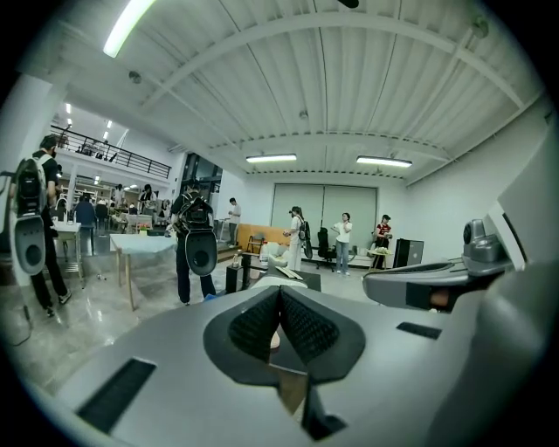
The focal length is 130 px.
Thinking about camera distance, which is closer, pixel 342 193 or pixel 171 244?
pixel 171 244

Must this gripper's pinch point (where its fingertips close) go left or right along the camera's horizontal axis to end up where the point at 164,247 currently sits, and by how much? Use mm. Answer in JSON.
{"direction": "left", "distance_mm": 1431}

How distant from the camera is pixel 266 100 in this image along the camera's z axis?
168.9cm

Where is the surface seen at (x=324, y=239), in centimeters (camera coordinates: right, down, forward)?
(153.6, 58.0, 412.3)

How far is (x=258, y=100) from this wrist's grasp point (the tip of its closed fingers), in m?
2.587

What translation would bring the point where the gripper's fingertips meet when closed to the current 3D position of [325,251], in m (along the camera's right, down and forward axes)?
(1.533, 0.909, 3.914)

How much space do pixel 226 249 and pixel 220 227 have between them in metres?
1.153

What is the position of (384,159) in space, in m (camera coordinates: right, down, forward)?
(2.231, -1.296, 2.146)

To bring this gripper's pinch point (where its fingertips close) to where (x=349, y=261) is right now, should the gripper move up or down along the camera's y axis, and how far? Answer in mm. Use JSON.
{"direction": "down", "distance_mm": 1256}

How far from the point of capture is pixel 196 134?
256.1 centimetres

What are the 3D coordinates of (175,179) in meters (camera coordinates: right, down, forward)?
(-4.861, -2.029, 5.263)

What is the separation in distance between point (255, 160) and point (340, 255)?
3.475m

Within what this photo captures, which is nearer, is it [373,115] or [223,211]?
[373,115]

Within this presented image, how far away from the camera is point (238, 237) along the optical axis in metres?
4.888

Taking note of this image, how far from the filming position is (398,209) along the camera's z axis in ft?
11.916

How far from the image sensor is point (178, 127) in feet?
7.074

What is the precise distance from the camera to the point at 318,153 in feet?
10.441

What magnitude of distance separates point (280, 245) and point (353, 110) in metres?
3.727

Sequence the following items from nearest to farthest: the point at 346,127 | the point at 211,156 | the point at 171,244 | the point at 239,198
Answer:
the point at 171,244
the point at 346,127
the point at 211,156
the point at 239,198

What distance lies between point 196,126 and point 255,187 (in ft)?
10.158

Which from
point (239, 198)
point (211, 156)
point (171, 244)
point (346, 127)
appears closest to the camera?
point (171, 244)

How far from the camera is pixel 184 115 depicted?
1.866 meters

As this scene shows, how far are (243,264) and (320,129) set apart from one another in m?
2.782

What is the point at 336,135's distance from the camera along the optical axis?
2267 millimetres

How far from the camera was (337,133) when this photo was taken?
225.8 centimetres

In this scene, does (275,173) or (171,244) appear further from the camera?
(275,173)

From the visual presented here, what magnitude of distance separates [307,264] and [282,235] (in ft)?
4.145
